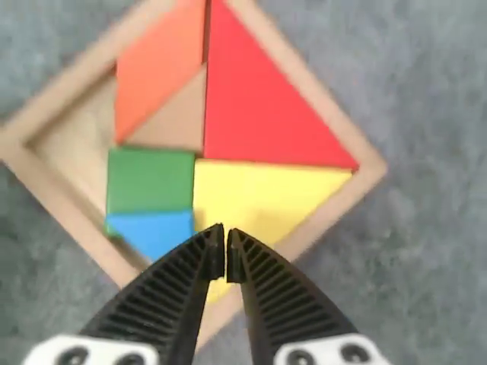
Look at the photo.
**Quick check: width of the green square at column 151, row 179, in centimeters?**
3.5

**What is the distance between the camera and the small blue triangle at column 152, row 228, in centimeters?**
14.6

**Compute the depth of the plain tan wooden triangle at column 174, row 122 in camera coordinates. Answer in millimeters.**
146

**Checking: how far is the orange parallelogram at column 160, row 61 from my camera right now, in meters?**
0.145

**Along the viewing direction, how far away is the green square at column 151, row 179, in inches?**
5.8

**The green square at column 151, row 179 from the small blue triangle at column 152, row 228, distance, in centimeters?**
2.1

